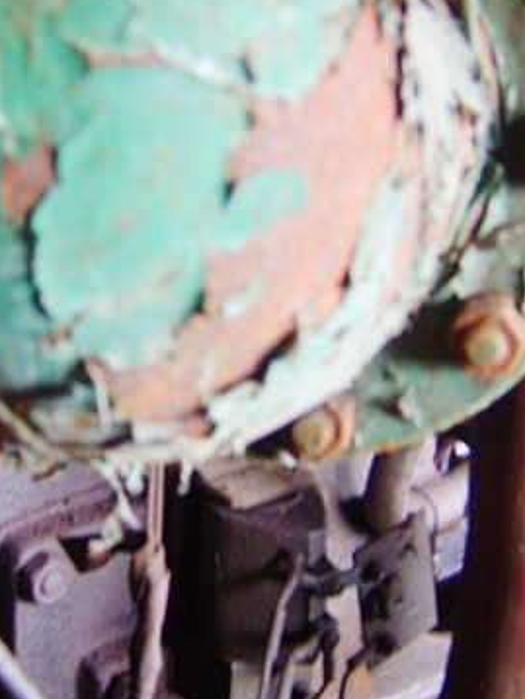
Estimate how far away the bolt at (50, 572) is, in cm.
76.0
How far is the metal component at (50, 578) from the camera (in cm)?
76.0
